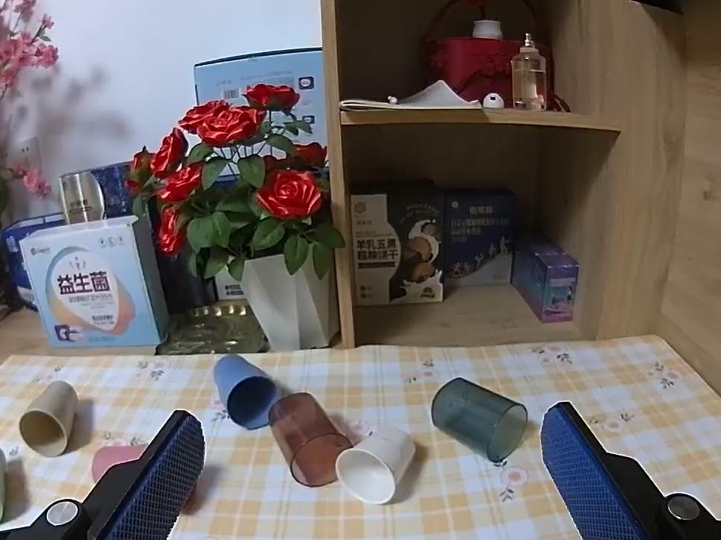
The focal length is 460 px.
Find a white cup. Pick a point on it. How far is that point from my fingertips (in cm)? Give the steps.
Where the fingertips would meet: at (373, 422), depth ≈ 12.9 cm
White cup: at (376, 464), depth ≈ 42.2 cm
Ahead = object depth - fingertip depth = 42.2 - 12.9 = 29.3 cm
Right of the fingertips ≈ 0.6 cm
Down from the fingertips ≈ 12.5 cm
Distance = √(ahead² + right² + down²) = √(29.3² + 0.6² + 12.5²) = 31.9 cm
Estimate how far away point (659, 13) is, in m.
0.48
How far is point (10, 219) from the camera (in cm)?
95.3
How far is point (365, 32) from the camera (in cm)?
79.9
